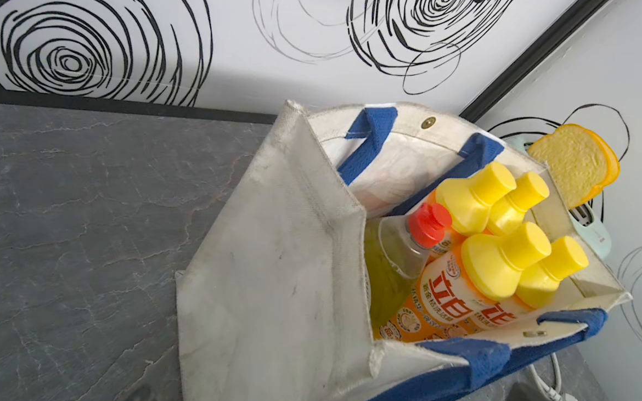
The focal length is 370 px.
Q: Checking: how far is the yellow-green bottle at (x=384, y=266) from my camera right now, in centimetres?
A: 31.5 centimetres.
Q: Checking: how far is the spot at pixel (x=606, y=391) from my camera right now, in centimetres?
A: 68.4 centimetres.
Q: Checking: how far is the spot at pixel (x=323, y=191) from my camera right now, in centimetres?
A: 20.1 centimetres.
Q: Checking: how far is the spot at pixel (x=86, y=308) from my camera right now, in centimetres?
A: 31.9 centimetres.
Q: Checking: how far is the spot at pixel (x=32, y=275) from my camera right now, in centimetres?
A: 31.1 centimetres.
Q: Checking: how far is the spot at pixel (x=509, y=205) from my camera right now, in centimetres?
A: 34.0 centimetres.
